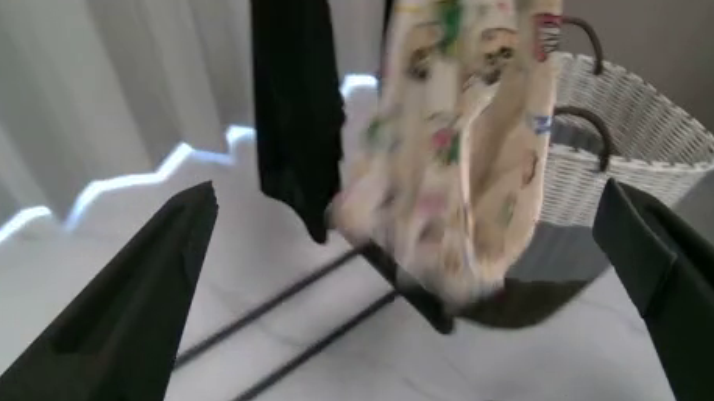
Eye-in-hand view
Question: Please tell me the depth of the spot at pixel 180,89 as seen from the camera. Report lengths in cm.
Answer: about 121.8 cm

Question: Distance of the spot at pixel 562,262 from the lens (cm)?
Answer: about 85.9 cm

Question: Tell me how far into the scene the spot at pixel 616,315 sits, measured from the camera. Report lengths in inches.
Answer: about 41.1 in

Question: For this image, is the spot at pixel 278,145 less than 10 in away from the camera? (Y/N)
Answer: N

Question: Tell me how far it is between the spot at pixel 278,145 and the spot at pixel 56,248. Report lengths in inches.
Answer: about 28.9 in

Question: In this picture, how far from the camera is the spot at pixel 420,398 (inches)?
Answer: about 36.1 in

